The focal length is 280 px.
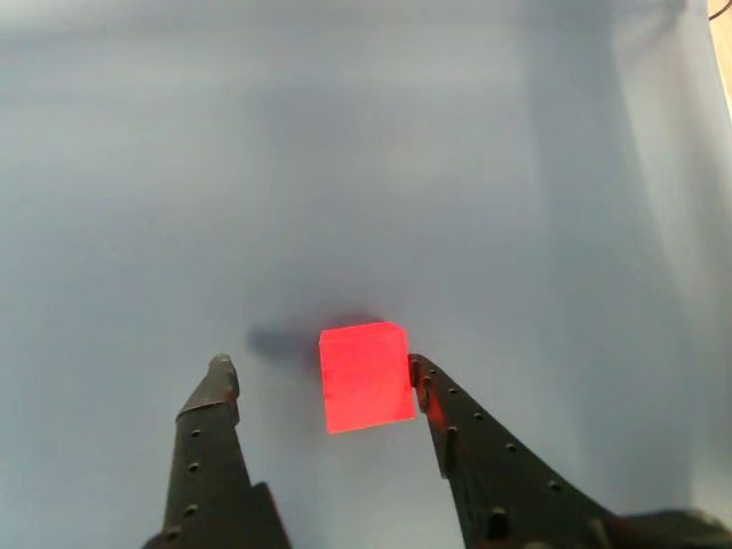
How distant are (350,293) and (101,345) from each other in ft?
0.43

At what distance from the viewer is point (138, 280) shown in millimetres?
146

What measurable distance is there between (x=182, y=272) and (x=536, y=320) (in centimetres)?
20.0

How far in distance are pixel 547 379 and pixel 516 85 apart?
169 millimetres

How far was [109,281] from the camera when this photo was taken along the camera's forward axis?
0.14m

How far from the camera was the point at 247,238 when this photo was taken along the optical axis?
15.0 centimetres

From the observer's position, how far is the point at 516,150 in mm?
159

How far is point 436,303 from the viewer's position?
15.9 centimetres

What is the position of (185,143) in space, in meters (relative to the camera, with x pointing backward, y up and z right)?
(-0.144, 0.067, -0.088)

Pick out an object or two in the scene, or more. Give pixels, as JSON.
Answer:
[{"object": "table", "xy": [344, 137]}, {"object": "red cube", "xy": [364, 375]}]

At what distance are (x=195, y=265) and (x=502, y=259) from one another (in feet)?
0.56

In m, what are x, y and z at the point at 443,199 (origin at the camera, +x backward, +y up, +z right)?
(-0.157, 0.042, 0.048)

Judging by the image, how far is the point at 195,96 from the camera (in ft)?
0.47

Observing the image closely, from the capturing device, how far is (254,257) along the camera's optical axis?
0.493 ft

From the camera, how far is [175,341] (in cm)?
14.9
